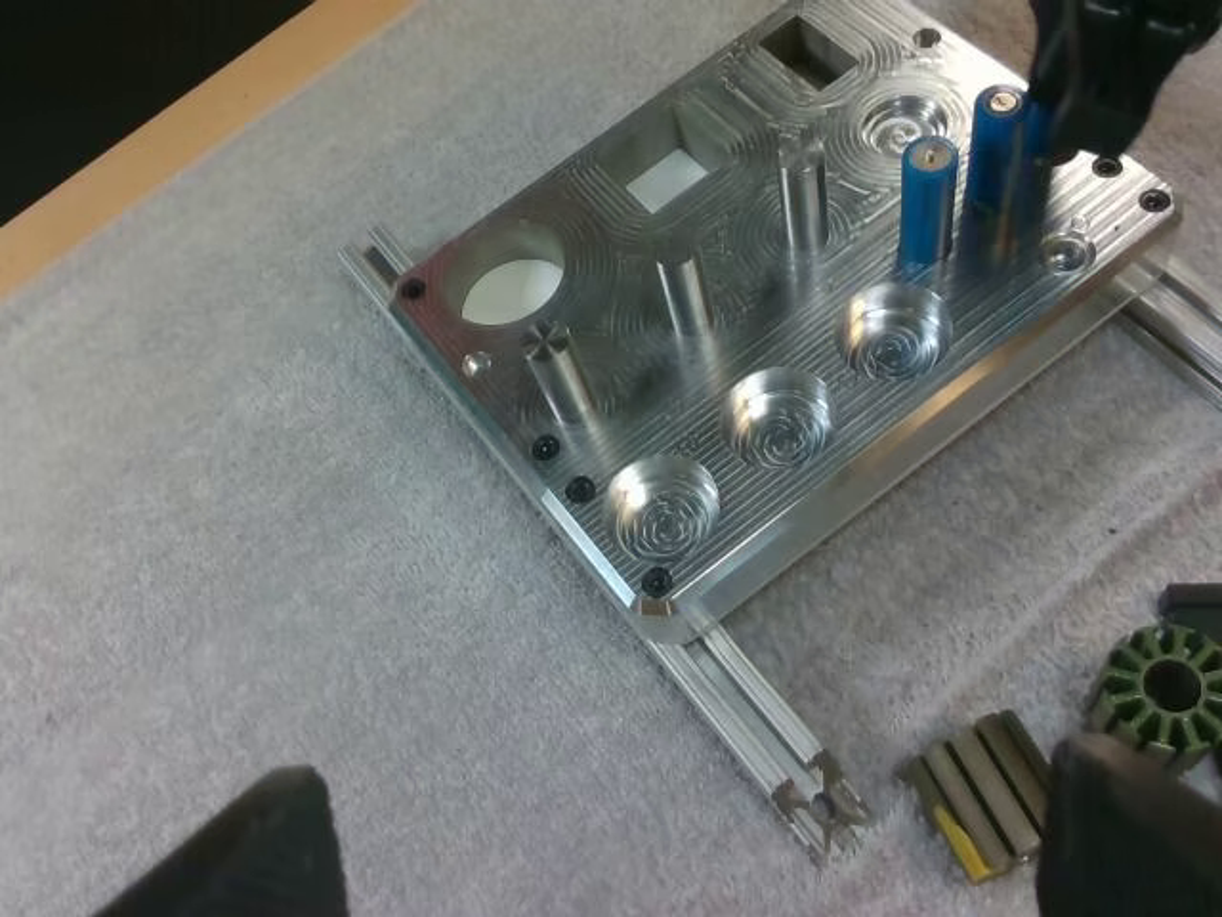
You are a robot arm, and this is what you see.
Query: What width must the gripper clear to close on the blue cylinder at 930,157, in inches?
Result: 0.7
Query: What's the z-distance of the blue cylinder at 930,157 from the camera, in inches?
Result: 15.1
